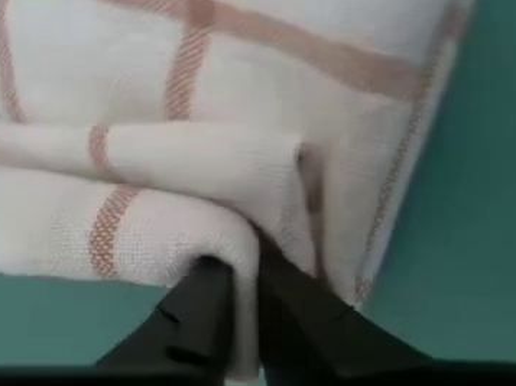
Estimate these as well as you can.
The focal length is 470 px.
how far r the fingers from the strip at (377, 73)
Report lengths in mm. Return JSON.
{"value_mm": 54}

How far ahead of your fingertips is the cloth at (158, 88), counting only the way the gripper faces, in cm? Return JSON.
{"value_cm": 3.2}

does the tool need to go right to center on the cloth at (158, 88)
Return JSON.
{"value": false}

